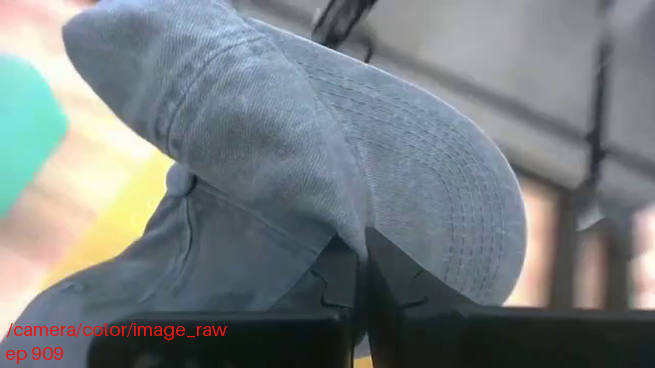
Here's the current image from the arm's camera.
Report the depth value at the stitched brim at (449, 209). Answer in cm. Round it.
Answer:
12cm
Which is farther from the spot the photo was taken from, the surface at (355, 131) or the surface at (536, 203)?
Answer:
The surface at (536, 203)
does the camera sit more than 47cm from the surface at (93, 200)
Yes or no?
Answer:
No
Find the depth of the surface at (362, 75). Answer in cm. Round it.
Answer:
12cm
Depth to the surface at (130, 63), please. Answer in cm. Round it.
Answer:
11cm
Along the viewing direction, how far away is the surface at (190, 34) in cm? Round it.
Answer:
10cm
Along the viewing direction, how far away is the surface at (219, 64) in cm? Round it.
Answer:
10cm
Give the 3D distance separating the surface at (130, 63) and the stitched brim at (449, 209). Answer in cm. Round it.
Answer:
12cm
